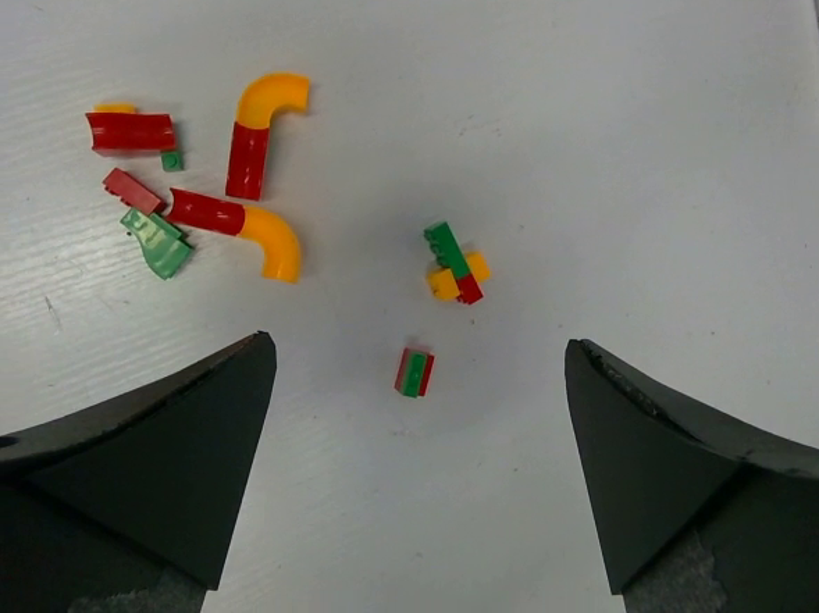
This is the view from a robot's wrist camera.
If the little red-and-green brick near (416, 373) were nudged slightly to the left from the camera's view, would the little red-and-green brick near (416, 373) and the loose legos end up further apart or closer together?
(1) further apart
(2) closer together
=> (2) closer together
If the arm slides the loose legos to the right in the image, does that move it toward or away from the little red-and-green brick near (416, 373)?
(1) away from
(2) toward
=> (2) toward
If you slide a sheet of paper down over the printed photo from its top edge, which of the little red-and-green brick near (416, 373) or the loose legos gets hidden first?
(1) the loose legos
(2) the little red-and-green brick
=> (1) the loose legos
